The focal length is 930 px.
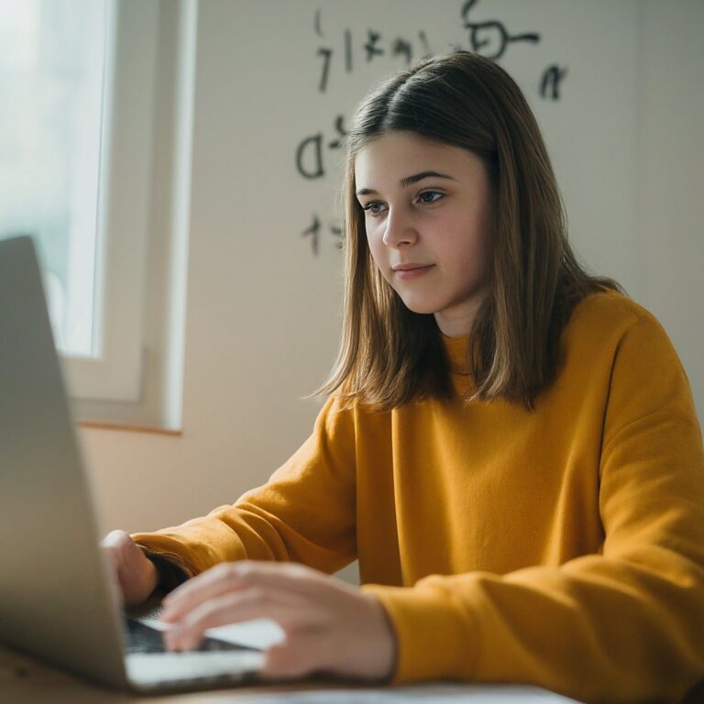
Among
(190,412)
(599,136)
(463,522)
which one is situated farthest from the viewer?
(599,136)

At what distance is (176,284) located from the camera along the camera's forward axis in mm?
1680

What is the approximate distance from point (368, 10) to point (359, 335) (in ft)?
2.62

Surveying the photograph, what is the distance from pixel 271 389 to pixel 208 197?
363 millimetres

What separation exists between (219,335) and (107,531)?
386 millimetres

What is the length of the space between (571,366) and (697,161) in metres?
1.18

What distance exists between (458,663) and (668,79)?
1750mm

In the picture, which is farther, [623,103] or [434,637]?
[623,103]

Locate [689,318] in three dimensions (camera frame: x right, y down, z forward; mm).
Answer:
(731, -72, 2002)

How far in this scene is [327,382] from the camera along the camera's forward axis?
1330 mm

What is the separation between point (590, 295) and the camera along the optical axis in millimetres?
1111

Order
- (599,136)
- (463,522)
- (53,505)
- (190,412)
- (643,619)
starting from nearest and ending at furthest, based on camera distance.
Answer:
(53,505)
(643,619)
(463,522)
(190,412)
(599,136)

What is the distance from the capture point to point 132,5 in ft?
5.67

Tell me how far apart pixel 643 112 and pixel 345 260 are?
3.28ft

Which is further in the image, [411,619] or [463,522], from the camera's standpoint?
[463,522]

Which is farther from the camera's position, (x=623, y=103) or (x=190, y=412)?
(x=623, y=103)

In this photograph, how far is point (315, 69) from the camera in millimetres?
1750

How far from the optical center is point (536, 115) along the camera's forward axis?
6.35 feet

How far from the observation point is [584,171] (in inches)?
77.5

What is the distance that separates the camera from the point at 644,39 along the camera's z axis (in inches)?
79.4

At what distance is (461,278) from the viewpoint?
1.16 meters

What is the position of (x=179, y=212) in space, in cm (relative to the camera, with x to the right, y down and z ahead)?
(-32, -26, 169)

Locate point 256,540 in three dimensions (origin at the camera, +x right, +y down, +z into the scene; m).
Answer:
(-0.12, 0.23, 1.13)
